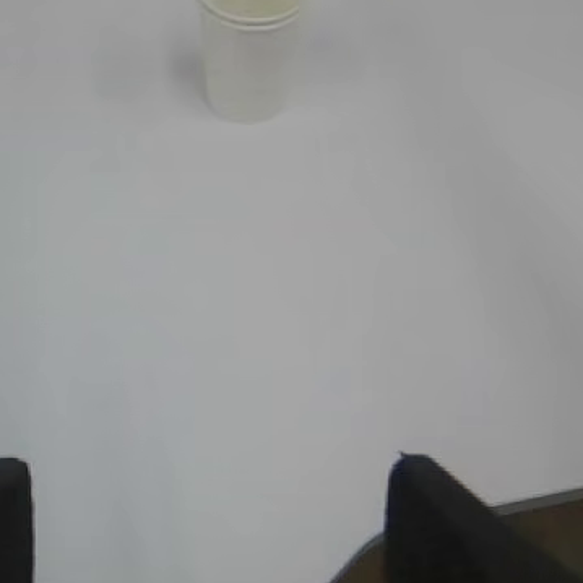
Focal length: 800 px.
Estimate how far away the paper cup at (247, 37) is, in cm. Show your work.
Actual size ≈ 5.8 cm
Opposite edges: (200, 37), (294, 37)
Apparent size = 294 − 200 = 94 px
Distance from the camera = focal length × actual size / apparent size = 800 × 5.8 / 94 = 49.4 cm
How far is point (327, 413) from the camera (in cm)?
39.8
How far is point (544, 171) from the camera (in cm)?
49.8
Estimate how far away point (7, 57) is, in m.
0.568
